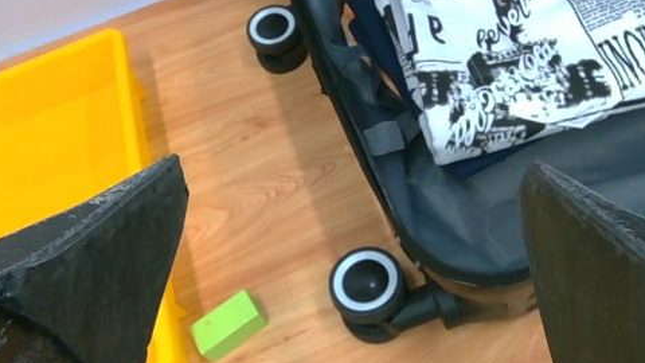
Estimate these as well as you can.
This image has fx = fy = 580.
<question>Taking image rows numbered from the bottom, is the row of the small green block at pixel (234,321) minus the row of the black wheel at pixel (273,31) negative or positive?</question>
<answer>Negative</answer>
<question>A scanner reads this picture one horizontal line at a time, beginning with the bottom line. Which of the black wheel or the small green block at pixel (234,321) does it reach first?</question>
<answer>The small green block</answer>
